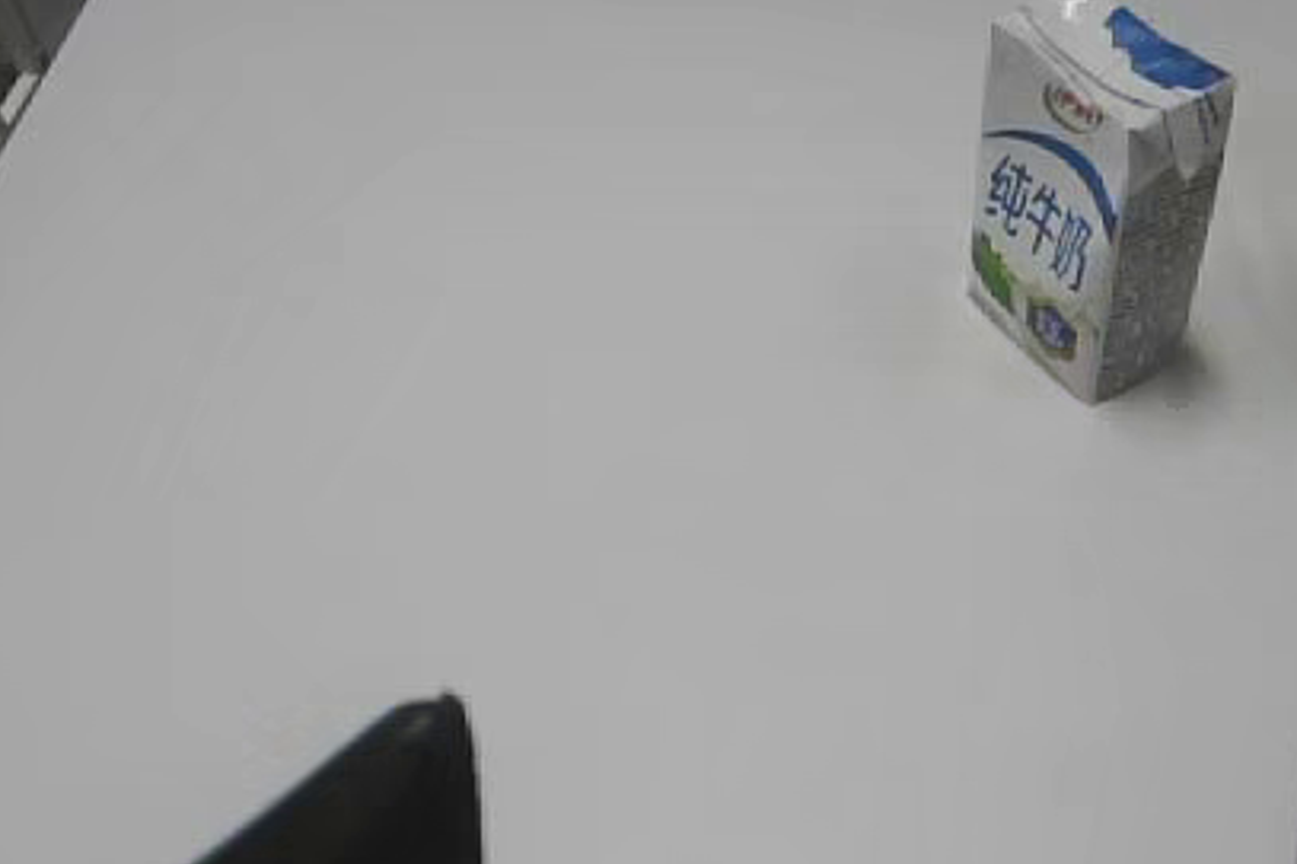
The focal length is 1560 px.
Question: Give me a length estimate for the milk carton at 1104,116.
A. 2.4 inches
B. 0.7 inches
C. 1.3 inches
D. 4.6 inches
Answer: D

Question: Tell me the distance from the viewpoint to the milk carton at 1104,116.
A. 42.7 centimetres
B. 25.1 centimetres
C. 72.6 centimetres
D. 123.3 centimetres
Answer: A

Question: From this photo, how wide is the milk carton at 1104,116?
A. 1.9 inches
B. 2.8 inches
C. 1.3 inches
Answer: B

